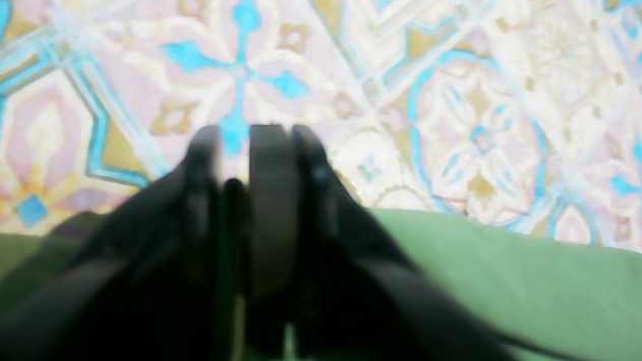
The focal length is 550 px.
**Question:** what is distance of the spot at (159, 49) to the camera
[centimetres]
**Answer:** The picture puts the spot at (159, 49) at a depth of 19.1 cm.

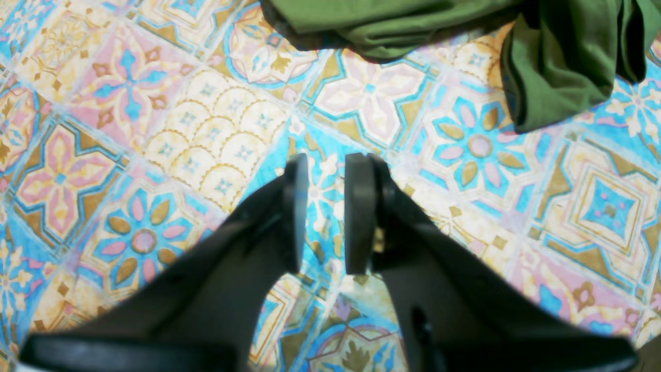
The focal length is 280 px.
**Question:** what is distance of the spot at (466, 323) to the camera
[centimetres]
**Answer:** The picture puts the spot at (466, 323) at a depth of 5.6 cm.

